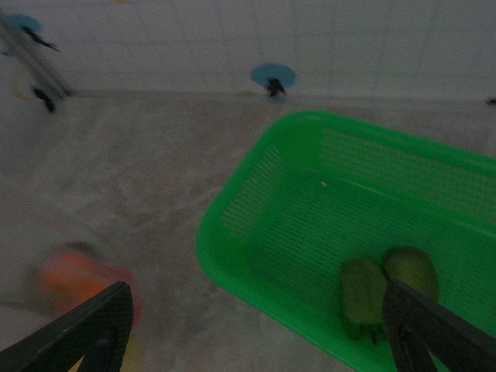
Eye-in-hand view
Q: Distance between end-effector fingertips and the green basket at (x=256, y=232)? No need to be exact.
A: about 34 cm
